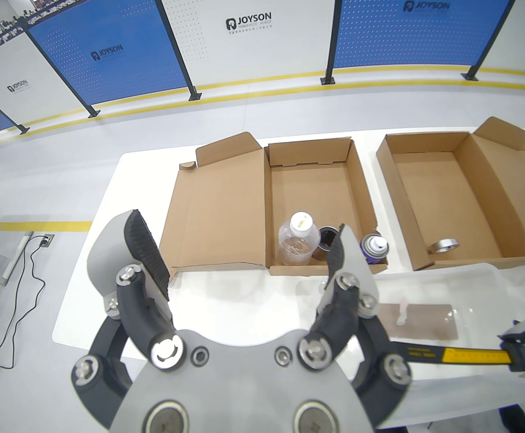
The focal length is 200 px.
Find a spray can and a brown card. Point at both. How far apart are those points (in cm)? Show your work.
Spray can: at (374, 246), depth ≈ 31.6 cm
Brown card: at (422, 321), depth ≈ 34.0 cm
Difference in the image plane ≈ 18.4 cm
Depth difference = 34.0 − 31.6 = 2.4 cm
Straight-line distance = √(difference in the image plane² + depth difference²) = √(18.4² + 2.4²) = 18.6 cm
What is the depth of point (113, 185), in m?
0.625
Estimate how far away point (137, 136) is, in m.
2.061
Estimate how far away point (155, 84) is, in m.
2.222
